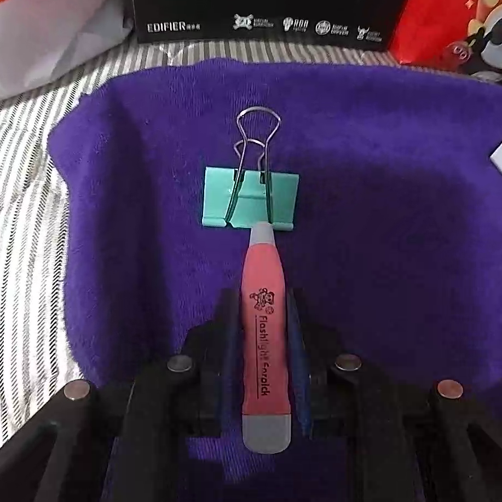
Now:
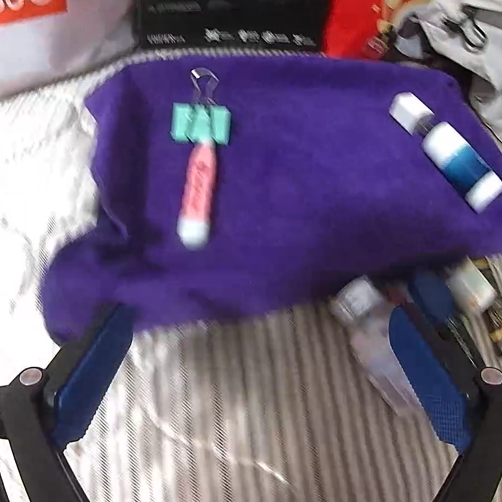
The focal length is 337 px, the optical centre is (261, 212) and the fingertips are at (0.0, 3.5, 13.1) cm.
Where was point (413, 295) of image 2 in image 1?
out of view
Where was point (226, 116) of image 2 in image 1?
[292, 184]
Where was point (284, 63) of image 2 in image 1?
[361, 79]
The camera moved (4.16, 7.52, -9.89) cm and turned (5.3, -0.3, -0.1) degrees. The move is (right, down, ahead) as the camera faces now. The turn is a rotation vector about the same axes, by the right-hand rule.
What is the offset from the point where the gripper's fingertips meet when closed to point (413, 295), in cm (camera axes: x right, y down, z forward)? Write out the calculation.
Same point in image 1: out of view, so can't triangulate
Estimated depth ~ 17.2 cm
Right of the camera ~ 8.5 cm
Down from the camera ~ 4.7 cm
Offset = (right, down, depth) - fingertips = (8.5, 4.7, 17.2) - (0.0, 3.5, 13.1) = (8.5, 1.2, 4.1) cm
Is that point where the fingertips would close? no
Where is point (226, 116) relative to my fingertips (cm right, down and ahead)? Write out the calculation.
Same point in image 1: (292, 184)
Lens distortion: small
With the camera's turn undone = (292, 184) rotated by (-5.3, 0.3, 0.1) degrees = (294, 215)
Shift in y = 215 - 116 = 99 px
Pixels from centre = 215 - 212 = 3 px
Depth = (focal length * move down - pixels from centre * move ahead) / shift = (337 * 7.52 - 3 * (-9.89)) / 99 = (2534.24 - (-29.67)) / 99 = 2563.91 / 99 = 25.9 cm
Right of the camera ~ -2.8 cm
Down from the camera ~ -7.6 cm
Offset = (right, down, depth) - fingertips = (-2.8, -7.6, 25.9) - (0.0, 3.5, 13.1) = (-2.8, -11.1, 12.8) cm
Is that point where the fingertips would close? no
